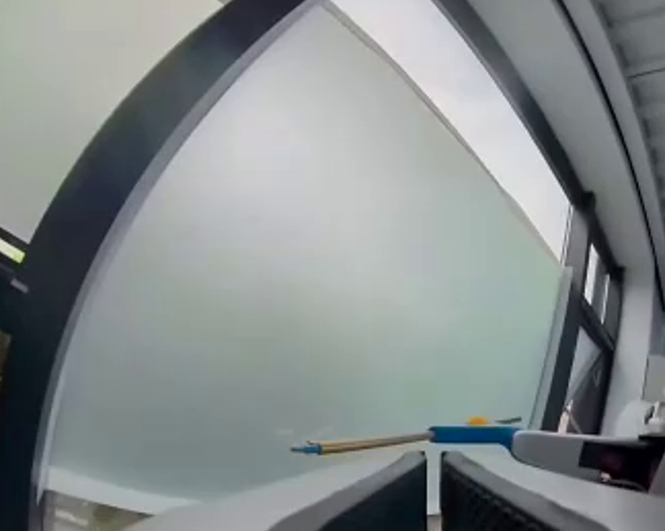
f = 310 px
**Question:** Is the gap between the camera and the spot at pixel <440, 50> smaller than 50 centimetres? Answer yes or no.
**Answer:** no

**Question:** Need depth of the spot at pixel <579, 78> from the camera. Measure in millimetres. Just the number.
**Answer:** 981

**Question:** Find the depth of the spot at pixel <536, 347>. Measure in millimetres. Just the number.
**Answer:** 1163

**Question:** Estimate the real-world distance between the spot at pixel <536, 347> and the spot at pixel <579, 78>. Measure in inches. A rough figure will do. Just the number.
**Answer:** 50

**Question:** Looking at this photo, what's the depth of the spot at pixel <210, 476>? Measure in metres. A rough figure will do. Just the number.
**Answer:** 0.56

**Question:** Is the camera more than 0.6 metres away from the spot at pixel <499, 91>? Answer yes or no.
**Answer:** yes

